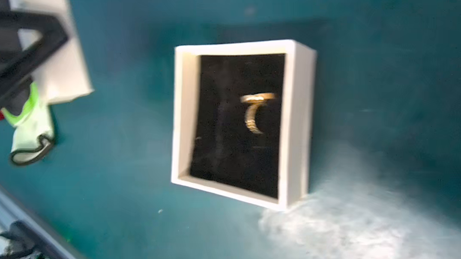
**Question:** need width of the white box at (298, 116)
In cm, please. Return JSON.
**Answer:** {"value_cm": 9.0}

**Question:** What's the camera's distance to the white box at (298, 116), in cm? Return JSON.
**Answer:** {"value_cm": 16.2}

